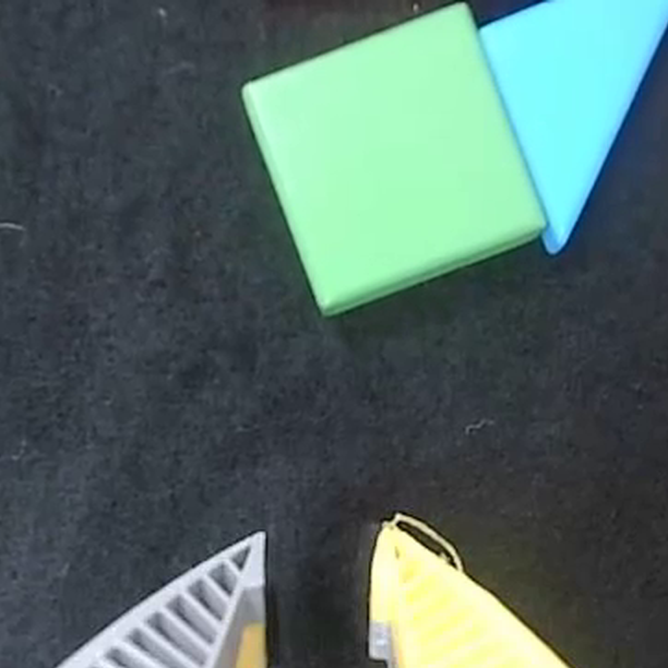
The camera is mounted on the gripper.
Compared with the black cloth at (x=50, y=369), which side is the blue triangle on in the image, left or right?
Right
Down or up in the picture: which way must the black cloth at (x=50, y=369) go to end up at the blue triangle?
Up
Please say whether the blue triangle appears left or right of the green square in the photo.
Right
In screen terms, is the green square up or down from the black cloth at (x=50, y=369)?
Up
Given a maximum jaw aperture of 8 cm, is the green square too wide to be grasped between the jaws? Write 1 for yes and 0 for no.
0
